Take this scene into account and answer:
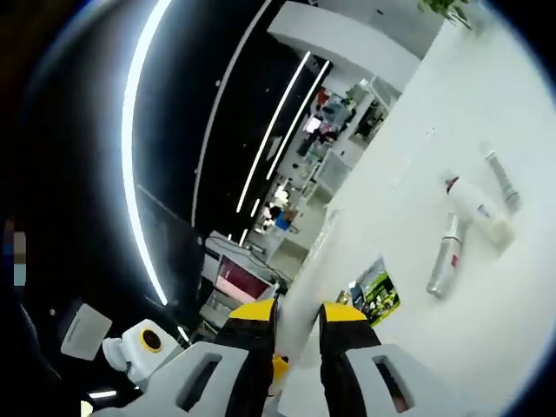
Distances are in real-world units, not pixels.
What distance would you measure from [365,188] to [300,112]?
5663 millimetres

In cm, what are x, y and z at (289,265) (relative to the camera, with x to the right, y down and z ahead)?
(0.1, 106.6, 394.3)

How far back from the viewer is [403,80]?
67.98 inches

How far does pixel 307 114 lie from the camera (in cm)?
540.9

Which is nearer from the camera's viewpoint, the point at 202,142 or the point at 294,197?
the point at 202,142

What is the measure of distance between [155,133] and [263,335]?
8.622 feet

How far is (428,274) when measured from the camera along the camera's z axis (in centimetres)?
22.3

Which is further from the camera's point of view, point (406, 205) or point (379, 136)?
point (379, 136)

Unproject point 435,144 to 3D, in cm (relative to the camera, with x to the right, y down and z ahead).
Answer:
(37.1, -18.4, 32.8)

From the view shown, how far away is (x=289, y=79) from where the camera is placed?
381.7 cm

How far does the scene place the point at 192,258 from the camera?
0.62 meters

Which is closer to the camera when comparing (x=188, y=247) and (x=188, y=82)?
(x=188, y=247)

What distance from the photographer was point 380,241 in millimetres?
421

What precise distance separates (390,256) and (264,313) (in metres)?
0.35

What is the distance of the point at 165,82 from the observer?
4.348 ft

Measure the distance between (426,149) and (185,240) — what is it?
0.80 m

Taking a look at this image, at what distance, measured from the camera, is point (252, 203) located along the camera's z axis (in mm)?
5901
